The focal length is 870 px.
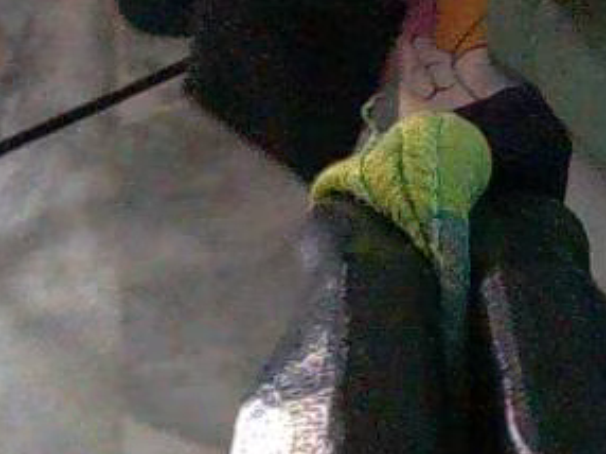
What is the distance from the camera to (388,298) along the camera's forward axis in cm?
6.9

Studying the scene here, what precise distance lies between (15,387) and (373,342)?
0.855 m

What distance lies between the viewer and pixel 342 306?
6.7 cm

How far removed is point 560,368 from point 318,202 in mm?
35

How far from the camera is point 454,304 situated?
72 mm

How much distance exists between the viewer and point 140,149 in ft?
3.427

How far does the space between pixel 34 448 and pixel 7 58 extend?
1.908 feet

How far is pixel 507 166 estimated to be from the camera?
8.4 centimetres

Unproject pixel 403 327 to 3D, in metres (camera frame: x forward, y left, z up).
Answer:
(0.066, -0.008, -0.008)

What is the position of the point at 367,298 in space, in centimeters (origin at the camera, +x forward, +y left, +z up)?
(6.9, -0.5, -0.6)

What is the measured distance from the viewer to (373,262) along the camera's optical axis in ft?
0.239

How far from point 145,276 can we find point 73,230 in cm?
11.1

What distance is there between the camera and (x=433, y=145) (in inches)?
3.04

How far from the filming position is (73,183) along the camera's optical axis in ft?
3.337

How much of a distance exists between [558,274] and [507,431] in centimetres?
1.6

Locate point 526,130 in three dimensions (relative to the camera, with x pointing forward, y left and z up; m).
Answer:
(0.087, -0.023, 0.010)

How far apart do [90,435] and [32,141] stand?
37.6 centimetres

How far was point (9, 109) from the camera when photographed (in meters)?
1.115
